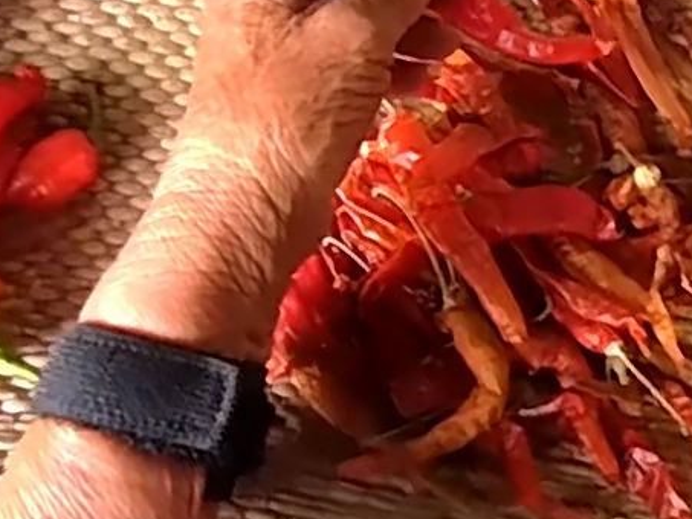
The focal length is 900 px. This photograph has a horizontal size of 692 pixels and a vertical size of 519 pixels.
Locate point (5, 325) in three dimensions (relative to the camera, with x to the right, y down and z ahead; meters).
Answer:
(-0.125, 0.024, 0.357)

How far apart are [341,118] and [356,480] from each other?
0.458 feet

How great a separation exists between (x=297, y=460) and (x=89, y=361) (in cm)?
12.7

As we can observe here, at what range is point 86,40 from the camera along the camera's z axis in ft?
1.33

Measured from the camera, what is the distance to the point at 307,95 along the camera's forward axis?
238mm

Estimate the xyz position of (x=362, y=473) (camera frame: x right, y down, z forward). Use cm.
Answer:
(0.7, 7.4, 32.4)

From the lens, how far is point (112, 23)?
40.9 cm

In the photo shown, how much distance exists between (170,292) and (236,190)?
0.098ft

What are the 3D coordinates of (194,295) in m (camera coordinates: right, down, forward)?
(-0.037, 0.008, 0.230)

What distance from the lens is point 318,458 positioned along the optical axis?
33.4cm

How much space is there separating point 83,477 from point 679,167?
0.26m

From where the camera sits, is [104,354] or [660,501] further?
[660,501]

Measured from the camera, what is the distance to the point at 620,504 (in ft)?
1.06

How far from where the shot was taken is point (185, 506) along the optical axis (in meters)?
0.23

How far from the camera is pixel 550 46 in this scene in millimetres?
295

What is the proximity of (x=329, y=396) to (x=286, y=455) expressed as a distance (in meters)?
0.03

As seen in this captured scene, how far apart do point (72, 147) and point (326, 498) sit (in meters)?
0.17

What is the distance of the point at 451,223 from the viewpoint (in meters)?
0.32

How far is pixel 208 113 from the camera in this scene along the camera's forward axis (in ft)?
0.79
